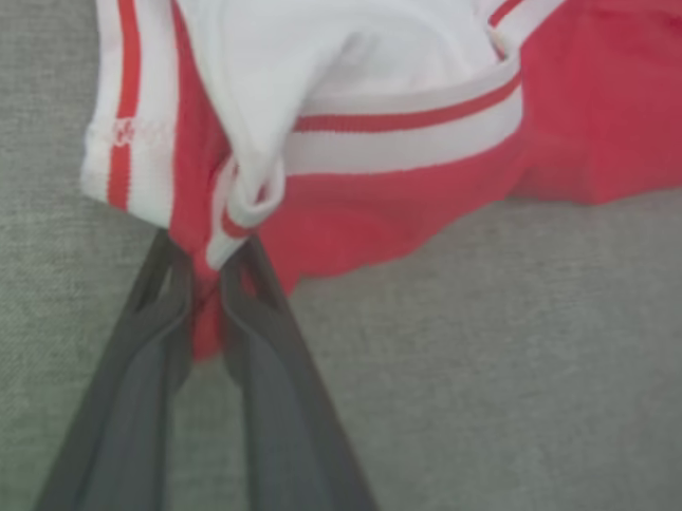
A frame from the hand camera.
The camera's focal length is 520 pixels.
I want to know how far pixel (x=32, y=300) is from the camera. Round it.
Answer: 11 cm
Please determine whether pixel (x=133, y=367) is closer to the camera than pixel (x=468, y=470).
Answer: yes
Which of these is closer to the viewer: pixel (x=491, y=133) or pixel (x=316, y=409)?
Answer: pixel (x=316, y=409)
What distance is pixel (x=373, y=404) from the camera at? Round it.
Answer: 13 cm
